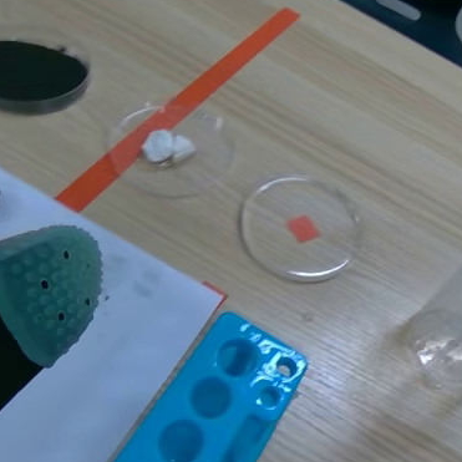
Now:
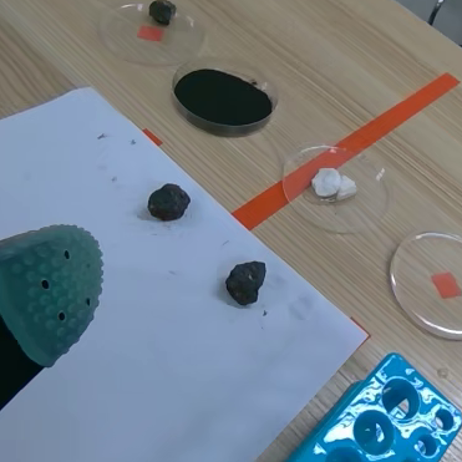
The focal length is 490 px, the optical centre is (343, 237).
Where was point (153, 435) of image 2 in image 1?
out of view
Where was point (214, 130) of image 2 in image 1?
[21, 109]
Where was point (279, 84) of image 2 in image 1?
[92, 45]
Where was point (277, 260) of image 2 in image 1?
[113, 239]
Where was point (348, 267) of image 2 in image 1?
[195, 230]
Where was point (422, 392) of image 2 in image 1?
[260, 345]
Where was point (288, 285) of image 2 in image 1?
[128, 263]
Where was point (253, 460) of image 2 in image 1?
[113, 450]
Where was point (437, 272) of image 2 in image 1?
[292, 217]
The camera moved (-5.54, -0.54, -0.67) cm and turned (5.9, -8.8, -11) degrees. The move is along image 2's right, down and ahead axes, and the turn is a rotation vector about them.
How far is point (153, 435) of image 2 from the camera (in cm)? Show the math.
In image 1: out of view, so can't triangulate
Estimated depth ≈ 26.7 cm
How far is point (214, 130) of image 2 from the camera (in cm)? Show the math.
In image 1: (21, 109)
Lens distortion: too large to triangulate
Estimated depth ≈ 40.3 cm
